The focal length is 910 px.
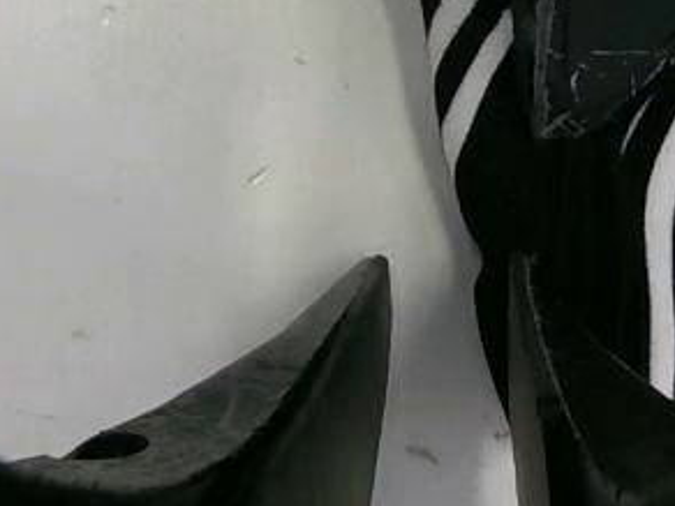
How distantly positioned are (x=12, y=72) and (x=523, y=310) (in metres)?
0.088

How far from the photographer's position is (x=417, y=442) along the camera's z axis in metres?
0.167

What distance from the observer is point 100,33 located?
148 mm

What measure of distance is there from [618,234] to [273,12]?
0.230ft

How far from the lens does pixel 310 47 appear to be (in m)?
0.150

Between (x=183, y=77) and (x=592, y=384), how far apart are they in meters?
0.088

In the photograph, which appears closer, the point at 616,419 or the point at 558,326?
the point at 616,419

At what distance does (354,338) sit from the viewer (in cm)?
11.8

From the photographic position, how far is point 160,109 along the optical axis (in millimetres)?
151

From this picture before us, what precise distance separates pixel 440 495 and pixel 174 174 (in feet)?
0.246

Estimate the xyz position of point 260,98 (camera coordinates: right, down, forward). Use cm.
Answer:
(-1.3, -2.6, 15.2)

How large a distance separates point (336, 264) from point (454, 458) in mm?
43

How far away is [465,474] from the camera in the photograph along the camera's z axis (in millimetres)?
170

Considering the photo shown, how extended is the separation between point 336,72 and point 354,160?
0.049 ft

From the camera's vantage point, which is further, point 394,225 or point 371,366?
point 394,225

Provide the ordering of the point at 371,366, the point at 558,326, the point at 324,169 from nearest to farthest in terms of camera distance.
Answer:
1. the point at 558,326
2. the point at 371,366
3. the point at 324,169

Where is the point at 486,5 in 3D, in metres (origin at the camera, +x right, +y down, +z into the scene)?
(0.024, -0.039, 0.141)

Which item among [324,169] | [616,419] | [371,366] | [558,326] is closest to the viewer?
[616,419]

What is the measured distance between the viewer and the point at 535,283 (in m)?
0.132

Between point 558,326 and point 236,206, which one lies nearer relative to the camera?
point 558,326

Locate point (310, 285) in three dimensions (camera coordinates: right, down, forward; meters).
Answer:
(-0.004, 0.005, 0.159)

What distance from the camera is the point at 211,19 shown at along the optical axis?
14.8cm

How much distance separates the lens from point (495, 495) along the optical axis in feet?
0.561
